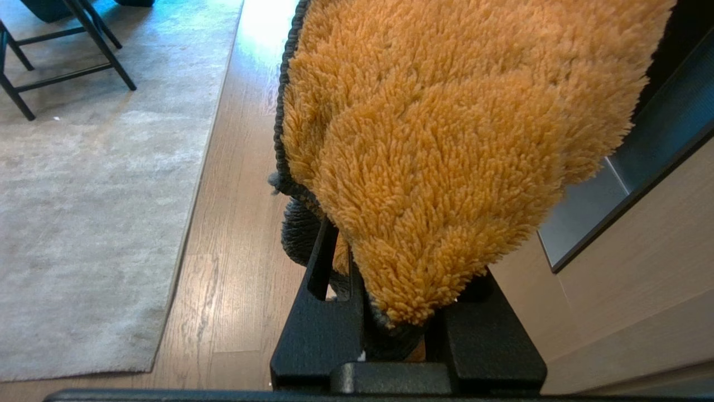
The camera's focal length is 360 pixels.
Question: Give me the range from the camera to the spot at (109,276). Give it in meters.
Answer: 1.071 m, roughly.

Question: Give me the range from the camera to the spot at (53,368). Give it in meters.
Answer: 0.924 m, roughly.

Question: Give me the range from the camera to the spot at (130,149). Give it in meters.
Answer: 1.369 m, roughly.

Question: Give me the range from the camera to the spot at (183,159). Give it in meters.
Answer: 1.340 m, roughly.

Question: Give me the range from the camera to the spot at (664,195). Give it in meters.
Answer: 0.503 m, roughly.

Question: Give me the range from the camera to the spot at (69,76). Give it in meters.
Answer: 1.436 m, roughly.

